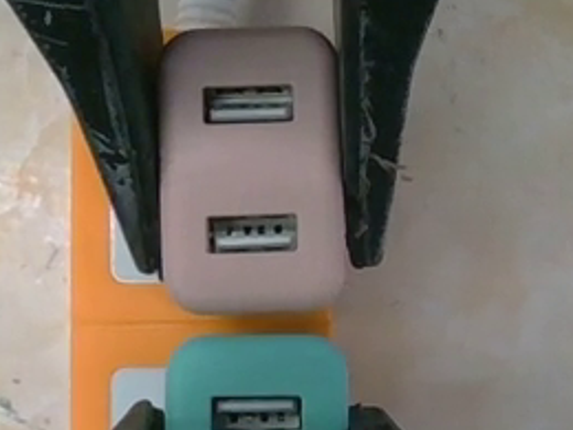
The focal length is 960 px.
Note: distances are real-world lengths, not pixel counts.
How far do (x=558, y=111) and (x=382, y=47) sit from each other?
0.366 ft

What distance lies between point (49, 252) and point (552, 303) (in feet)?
0.364

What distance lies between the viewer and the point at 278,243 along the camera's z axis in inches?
5.17

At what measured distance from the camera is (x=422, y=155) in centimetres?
21.3

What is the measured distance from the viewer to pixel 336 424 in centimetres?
12.8

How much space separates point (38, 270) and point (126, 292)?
0.044m

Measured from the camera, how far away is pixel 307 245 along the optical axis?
0.131 metres

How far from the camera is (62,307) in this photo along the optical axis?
20.6 cm

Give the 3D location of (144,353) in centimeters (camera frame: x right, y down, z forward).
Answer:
(-2.5, 2.5, 16.9)

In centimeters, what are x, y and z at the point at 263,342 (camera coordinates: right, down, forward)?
(-0.3, 1.8, 13.1)

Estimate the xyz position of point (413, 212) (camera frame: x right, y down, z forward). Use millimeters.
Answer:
(28, 0, 212)

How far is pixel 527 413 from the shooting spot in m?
0.208

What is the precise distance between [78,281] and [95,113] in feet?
0.184

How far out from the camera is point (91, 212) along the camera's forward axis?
0.565 feet

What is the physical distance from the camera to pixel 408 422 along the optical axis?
20.6cm

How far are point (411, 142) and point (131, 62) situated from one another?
0.339 ft

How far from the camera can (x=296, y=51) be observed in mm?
134
